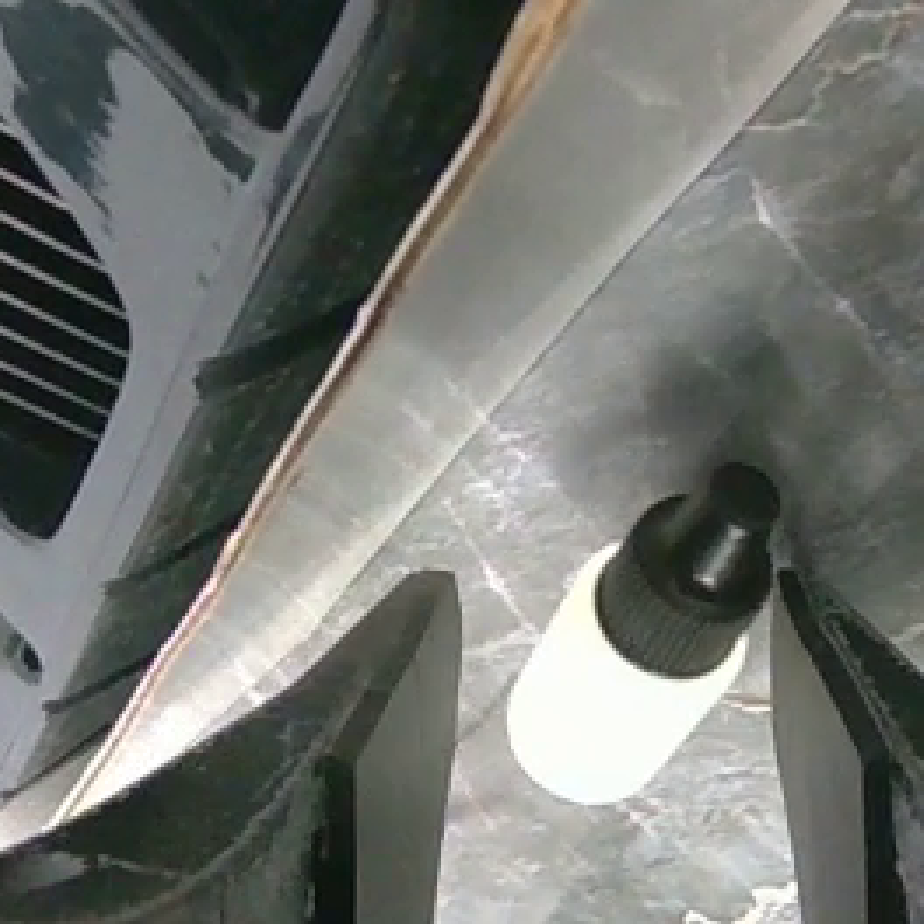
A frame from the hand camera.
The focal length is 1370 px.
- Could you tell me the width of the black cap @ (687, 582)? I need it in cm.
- 1.5 cm
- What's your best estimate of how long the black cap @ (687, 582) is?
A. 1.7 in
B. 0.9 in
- B. 0.9 in
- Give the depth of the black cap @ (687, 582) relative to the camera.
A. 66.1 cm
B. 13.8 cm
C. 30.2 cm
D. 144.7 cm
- B. 13.8 cm
